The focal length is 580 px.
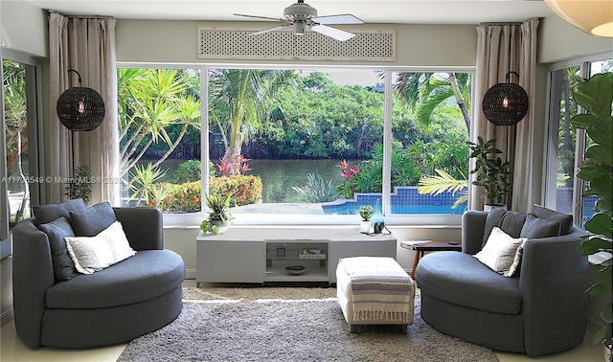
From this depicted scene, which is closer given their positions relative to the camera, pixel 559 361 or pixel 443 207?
pixel 559 361

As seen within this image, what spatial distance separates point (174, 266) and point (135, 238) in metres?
0.68

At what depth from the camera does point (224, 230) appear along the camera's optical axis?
545cm

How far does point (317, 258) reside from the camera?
213 inches

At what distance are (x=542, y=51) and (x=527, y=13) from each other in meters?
0.44

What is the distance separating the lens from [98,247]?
4180 mm

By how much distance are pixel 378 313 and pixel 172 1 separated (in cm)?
300

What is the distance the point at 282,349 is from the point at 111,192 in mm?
2594

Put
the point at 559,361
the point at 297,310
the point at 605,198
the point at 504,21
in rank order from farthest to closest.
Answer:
the point at 504,21 > the point at 297,310 > the point at 559,361 > the point at 605,198

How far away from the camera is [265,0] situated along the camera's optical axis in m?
4.70

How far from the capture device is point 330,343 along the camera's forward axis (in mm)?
3949

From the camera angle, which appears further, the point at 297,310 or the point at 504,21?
the point at 504,21

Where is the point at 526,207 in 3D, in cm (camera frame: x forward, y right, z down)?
(547, 207, 25)

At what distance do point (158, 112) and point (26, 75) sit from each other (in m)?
1.21

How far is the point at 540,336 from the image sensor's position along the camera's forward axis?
147 inches

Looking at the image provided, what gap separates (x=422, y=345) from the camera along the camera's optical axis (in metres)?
3.92

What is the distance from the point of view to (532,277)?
3.70 metres

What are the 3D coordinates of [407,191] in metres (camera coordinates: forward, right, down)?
(5.95, 1.03, 0.10)

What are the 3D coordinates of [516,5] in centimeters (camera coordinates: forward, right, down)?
(476, 172, -144)

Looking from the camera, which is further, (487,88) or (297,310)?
(487,88)

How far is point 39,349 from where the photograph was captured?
12.6 ft

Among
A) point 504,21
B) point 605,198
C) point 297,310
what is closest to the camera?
point 605,198

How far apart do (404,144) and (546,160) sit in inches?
53.3
